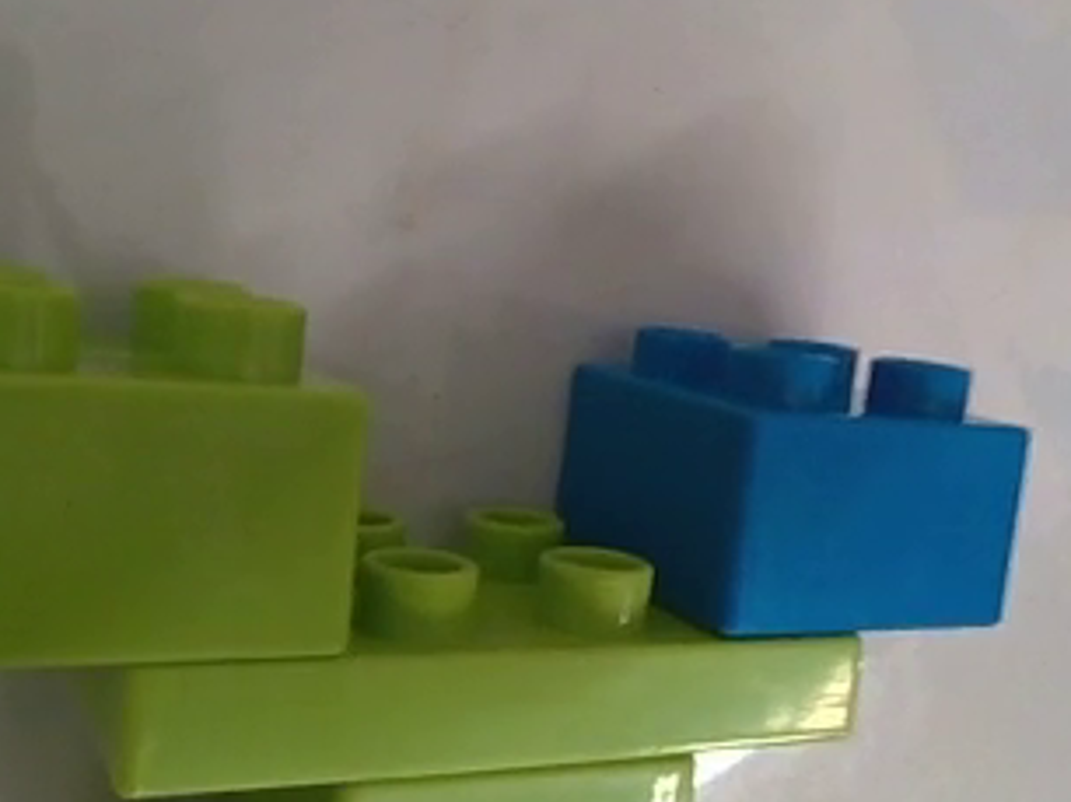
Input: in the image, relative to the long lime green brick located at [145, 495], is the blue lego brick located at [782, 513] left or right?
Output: right
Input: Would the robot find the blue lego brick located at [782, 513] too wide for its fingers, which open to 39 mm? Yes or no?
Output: no
